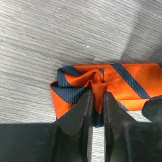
Report the point-to-point distance between the point at (99, 10) and the point at (12, 92).
a: 0.168 m b: 0.101 m c: 0.279 m d: 0.463 m
b

Report the point-to-point distance between the point at (78, 92) and the point at (14, 152).
a: 0.069 m b: 0.195 m c: 0.116 m d: 0.330 m
c

Report the point-to-point distance between the point at (137, 107) and the point at (19, 42).
a: 0.035 m b: 0.118 m c: 0.064 m
b

Along the viewing direction, how far away is the point at (97, 146)?
a: 0.133 m b: 0.197 m
b

Does the gap between the lens and the point at (137, 107) exceed 0.09 m?
a: No b: Yes
b

